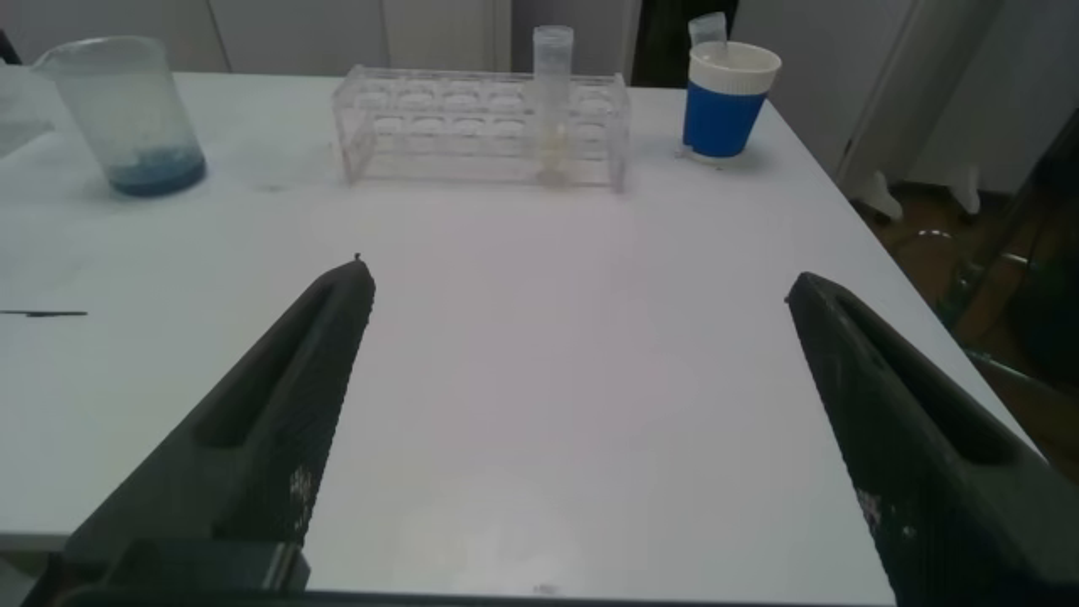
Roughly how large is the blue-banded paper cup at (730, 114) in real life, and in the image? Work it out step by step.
Actual size ≈ 10.4 cm
Edges: (726, 156), (737, 42)
Size in the image = √((737 - 726)² + (156 - 42)²) = 115 px
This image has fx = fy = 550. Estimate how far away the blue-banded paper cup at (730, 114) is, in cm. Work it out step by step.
Distance = focal length × actual size / size in the image = 550 × 10.4 / 115 = 49.7 cm
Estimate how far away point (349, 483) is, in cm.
26.7
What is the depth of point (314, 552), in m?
0.242
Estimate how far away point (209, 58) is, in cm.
132.1
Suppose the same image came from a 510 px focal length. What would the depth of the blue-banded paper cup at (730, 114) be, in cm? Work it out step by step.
Distance = focal length × actual size / size in the image = 510 × 10.4 / 115 = 46.1 cm
